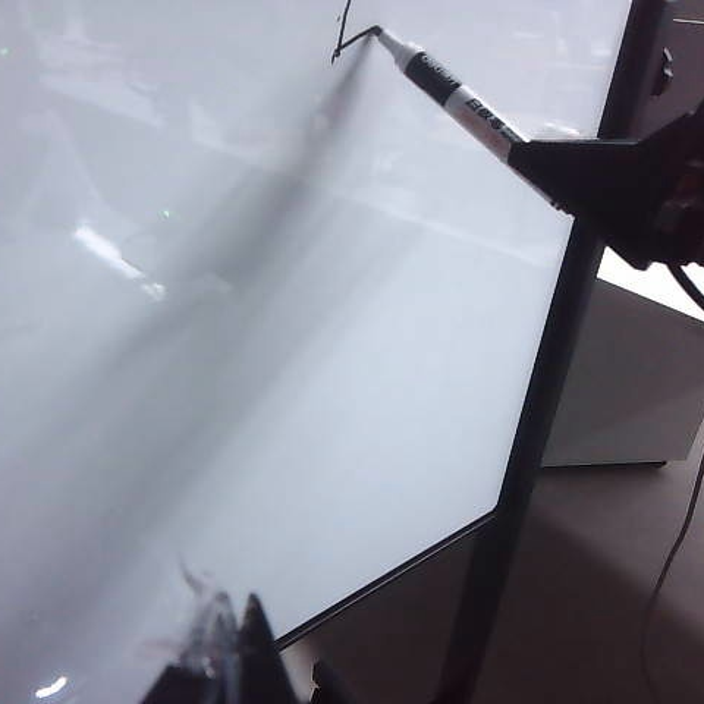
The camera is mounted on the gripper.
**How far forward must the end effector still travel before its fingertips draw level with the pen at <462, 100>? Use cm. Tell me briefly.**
Looks like 27.5 cm.

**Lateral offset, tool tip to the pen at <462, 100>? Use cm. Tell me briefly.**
Just about 8.5 cm to the right.

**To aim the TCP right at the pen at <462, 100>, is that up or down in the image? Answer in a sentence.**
Move the hand up.

